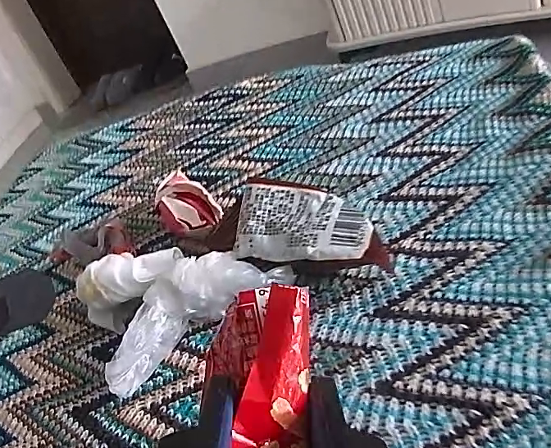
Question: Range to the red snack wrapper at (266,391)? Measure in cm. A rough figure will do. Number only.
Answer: 11

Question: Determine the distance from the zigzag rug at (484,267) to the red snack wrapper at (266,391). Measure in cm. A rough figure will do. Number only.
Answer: 15

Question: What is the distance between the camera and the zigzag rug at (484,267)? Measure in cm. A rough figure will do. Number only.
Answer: 22

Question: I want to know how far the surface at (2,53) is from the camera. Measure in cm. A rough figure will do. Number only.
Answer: 231

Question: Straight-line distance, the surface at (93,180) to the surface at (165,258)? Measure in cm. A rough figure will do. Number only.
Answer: 22

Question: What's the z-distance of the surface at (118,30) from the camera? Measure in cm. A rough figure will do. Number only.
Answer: 240

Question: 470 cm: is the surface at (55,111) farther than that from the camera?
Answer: no

